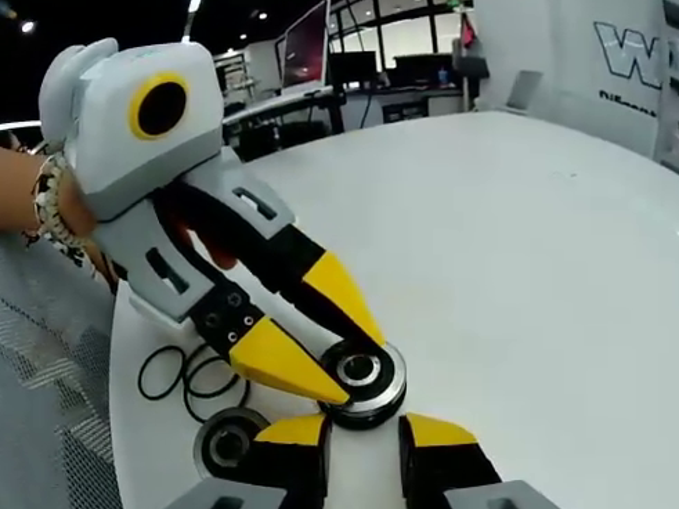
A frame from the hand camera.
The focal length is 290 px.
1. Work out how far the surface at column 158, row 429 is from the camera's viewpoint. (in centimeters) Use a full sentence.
The surface at column 158, row 429 has a depth from the camera of 12.0 centimeters.
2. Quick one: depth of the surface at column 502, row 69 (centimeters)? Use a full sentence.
The camera is separated from the surface at column 502, row 69 by 163.2 centimeters.
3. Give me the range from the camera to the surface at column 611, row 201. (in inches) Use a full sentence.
The range from the camera to the surface at column 611, row 201 is 10.1 inches.
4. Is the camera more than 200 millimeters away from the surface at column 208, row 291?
No.
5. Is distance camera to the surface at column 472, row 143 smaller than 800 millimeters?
Yes.
